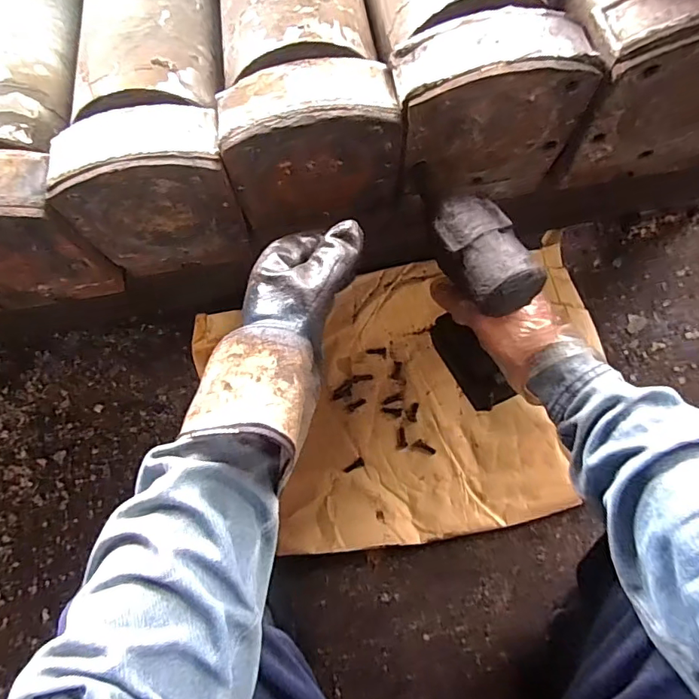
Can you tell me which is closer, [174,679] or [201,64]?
[174,679]

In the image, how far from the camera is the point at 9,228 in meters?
0.407

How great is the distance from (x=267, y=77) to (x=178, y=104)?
88 mm

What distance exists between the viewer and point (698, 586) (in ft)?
1.058

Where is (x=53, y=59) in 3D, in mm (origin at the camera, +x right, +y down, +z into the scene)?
(-321, -314, 475)

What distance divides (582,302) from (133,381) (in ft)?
2.589

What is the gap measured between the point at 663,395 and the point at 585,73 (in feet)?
0.863

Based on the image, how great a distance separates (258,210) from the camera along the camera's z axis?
19.17 inches

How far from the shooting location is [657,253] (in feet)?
2.874

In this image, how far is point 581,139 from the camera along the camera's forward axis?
0.464 m

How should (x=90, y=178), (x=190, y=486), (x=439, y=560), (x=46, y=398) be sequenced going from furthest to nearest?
1. (x=46, y=398)
2. (x=439, y=560)
3. (x=90, y=178)
4. (x=190, y=486)

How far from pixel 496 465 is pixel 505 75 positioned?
556 millimetres

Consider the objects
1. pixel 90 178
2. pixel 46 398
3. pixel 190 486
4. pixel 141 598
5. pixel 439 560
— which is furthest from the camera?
pixel 46 398

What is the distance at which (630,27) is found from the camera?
0.386 metres

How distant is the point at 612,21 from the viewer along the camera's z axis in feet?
1.292

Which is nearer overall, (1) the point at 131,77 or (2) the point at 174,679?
(2) the point at 174,679

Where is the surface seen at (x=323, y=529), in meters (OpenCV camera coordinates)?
(-0.041, 0.260, 0.735)

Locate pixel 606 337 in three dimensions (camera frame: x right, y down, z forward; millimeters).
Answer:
(419, -23, 835)

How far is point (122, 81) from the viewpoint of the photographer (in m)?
0.407

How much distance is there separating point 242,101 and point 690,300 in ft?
2.657

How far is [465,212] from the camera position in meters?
0.408

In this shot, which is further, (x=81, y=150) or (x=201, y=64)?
(x=201, y=64)

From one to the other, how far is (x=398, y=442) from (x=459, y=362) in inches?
10.43
